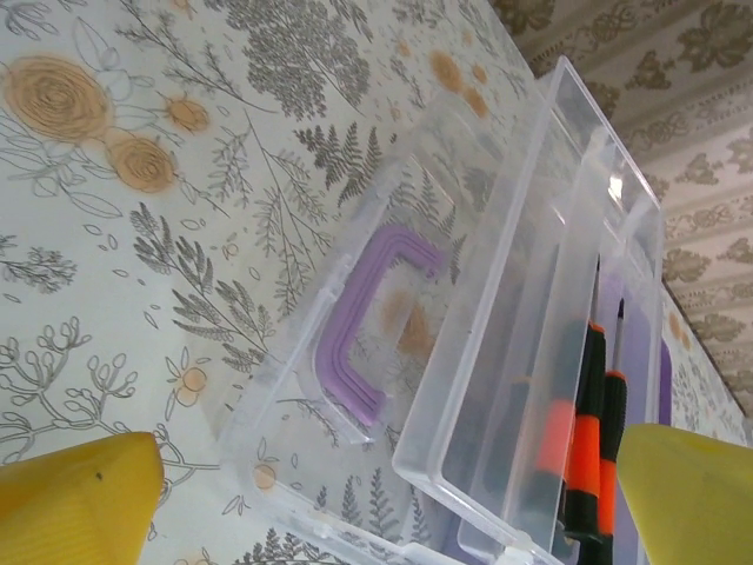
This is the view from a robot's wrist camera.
For alignment with the purple handle located at (345, 314), would you move the gripper left or right?
Left.
What's the distance to the purple handle located at (345, 314) from the camera position?
About 27.3 centimeters.
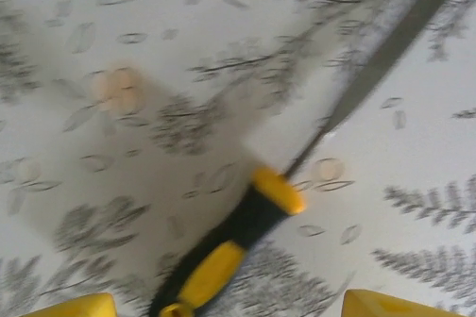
What's the distance to the yellow-and-black screwdriver located at (228, 260) from the camera position?
About 10.4 centimeters.
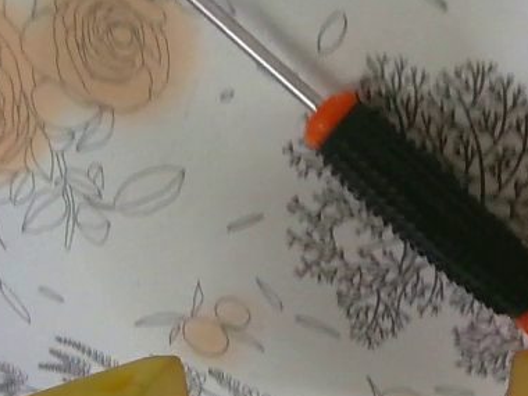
What's the distance to the loose screwdriver located at (435, 216) from the camera position?
About 8.8 centimeters.
